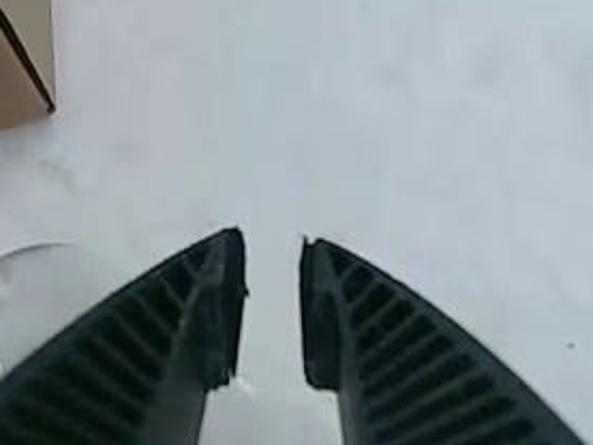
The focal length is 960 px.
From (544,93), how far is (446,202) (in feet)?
0.127

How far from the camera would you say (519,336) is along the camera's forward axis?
0.204m

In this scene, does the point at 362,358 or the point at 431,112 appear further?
the point at 431,112

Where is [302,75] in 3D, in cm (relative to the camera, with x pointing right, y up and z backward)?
(0.2, 3.7, -23.9)

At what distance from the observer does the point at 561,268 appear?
0.689 feet

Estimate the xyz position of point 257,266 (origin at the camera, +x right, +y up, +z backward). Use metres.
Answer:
(-0.009, -0.010, -0.216)

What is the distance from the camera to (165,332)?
0.385 feet

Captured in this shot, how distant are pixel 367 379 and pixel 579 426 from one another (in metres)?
0.100

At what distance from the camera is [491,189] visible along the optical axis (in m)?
0.220

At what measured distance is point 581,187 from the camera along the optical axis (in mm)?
219

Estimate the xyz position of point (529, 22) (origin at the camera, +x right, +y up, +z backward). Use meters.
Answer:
(0.059, 0.051, -0.241)

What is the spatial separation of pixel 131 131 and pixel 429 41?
7.8 cm

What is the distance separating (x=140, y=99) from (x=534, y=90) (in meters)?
0.097

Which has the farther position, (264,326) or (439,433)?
(264,326)

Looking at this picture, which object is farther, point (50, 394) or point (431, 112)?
point (431, 112)

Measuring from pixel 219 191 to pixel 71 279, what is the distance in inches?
1.52

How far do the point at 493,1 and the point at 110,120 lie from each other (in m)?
0.102

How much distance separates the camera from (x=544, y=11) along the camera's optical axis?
0.242 meters

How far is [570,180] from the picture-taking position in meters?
0.219

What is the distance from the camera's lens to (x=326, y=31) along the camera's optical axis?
245mm

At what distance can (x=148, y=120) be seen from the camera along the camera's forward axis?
0.777 feet
